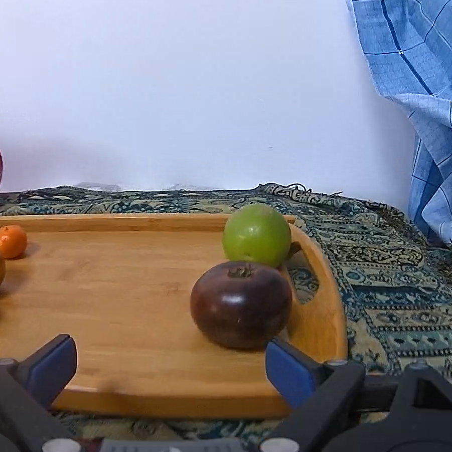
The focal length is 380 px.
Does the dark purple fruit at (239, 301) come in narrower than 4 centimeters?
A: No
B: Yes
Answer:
A
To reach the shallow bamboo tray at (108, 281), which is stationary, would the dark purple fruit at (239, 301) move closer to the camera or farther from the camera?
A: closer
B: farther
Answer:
B
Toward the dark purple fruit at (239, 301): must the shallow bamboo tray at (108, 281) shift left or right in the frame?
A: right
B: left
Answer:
A
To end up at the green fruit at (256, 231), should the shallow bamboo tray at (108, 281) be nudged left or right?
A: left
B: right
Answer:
B
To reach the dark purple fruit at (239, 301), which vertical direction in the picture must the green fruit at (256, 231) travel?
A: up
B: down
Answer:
B
